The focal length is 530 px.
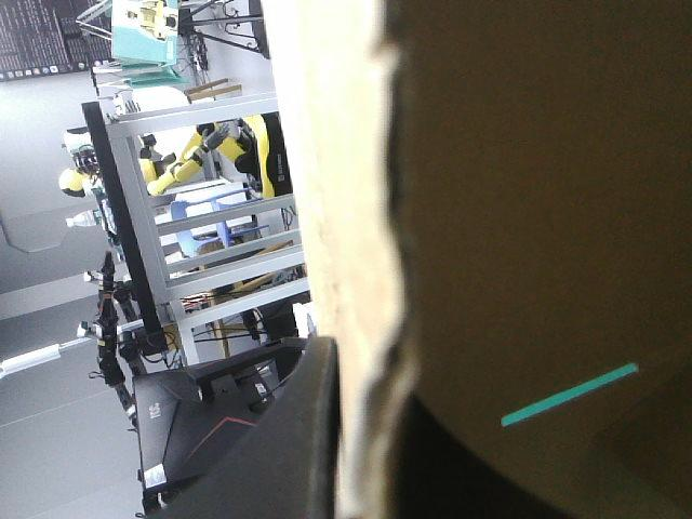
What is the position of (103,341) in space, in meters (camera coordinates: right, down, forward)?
(-1.128, 0.515, 2.554)

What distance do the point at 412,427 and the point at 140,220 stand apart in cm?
235.8

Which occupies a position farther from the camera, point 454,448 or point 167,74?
point 167,74

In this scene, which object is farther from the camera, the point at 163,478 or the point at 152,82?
the point at 152,82

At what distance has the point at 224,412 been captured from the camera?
1805mm

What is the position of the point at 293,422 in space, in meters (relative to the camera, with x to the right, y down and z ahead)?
(-0.007, 0.029, 0.081)

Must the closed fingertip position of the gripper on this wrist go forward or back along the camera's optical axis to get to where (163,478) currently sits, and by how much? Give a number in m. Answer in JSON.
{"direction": "forward", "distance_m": 1.406}

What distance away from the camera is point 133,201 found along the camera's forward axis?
2.22 meters

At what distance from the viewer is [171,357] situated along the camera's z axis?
108.45 inches

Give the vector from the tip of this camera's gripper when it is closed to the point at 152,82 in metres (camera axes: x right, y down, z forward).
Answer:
(-1.543, -1.261, 4.287)

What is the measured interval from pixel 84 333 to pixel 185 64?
293.7cm

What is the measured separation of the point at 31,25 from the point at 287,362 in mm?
4354

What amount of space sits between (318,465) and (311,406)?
0.02 meters

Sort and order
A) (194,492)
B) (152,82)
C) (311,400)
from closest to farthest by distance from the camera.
1. (194,492)
2. (311,400)
3. (152,82)

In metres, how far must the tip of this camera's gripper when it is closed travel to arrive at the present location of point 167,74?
4.76

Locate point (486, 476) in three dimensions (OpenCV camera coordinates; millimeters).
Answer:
(18, 30, 67)

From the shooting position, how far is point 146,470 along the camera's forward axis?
1.57 m

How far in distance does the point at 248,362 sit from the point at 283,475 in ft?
6.83

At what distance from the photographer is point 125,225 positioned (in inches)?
87.07

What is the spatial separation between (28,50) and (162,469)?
4.64 metres

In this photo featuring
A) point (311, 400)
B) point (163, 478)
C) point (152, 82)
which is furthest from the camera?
point (152, 82)

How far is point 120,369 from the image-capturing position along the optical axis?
2.59 meters

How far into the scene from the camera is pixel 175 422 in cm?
178.7

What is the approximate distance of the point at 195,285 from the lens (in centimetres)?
276.2

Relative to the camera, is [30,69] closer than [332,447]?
No

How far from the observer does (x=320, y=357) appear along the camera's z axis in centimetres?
10.3
